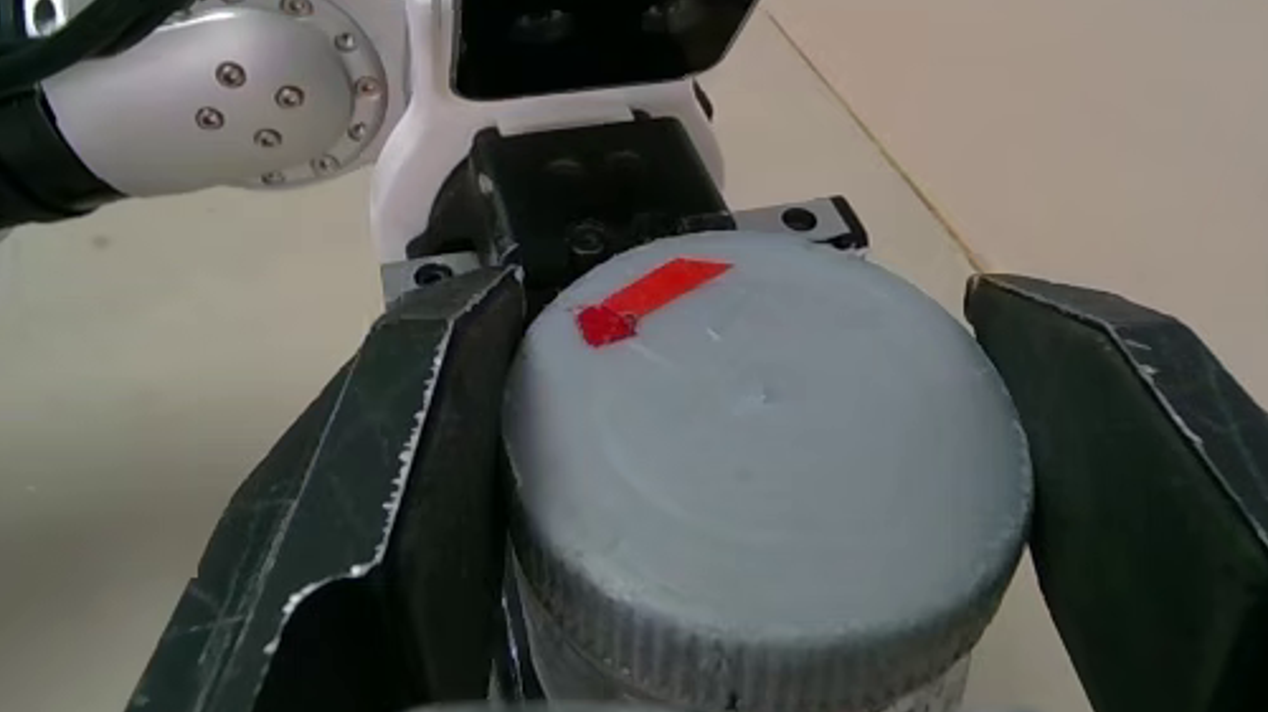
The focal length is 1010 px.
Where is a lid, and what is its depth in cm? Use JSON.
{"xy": [762, 454], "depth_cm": 8.1}
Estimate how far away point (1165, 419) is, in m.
0.07
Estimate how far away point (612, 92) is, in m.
0.17
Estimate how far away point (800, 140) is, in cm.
50.3
